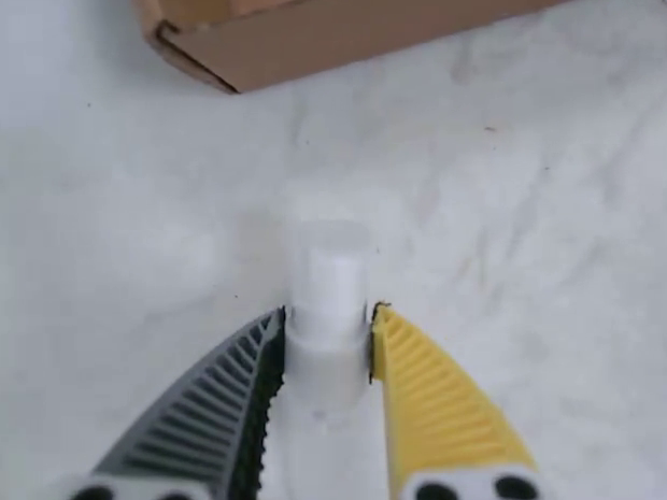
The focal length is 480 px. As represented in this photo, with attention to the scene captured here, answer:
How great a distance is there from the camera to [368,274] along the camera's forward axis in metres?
0.171

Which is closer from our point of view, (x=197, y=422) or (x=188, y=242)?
(x=197, y=422)

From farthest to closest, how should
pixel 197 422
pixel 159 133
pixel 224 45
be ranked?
1. pixel 159 133
2. pixel 224 45
3. pixel 197 422

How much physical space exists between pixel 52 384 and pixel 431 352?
0.492ft

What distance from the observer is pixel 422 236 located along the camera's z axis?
169 millimetres

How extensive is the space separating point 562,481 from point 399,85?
5.79 inches

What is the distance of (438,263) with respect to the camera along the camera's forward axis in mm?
168

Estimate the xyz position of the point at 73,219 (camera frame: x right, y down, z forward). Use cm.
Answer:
(-10.0, -1.2, 18.8)

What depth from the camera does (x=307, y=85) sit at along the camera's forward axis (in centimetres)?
17.8

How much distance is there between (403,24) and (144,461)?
140mm

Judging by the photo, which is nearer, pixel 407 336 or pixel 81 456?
pixel 407 336

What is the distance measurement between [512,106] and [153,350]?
15.4 centimetres

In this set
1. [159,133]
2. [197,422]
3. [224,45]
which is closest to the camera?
[197,422]

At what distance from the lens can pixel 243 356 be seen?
4.45 inches

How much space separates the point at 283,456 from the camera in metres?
0.172

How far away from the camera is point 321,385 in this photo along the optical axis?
12.9 centimetres

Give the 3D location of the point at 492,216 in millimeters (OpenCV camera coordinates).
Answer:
(54, -11, 166)

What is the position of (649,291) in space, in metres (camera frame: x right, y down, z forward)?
(0.103, 0.014, 0.159)

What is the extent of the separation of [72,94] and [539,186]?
0.180 m

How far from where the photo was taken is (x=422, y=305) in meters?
0.169

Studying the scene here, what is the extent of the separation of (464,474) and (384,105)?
0.430 feet

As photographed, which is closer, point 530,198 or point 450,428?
point 450,428

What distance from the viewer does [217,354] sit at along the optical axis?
0.113 metres
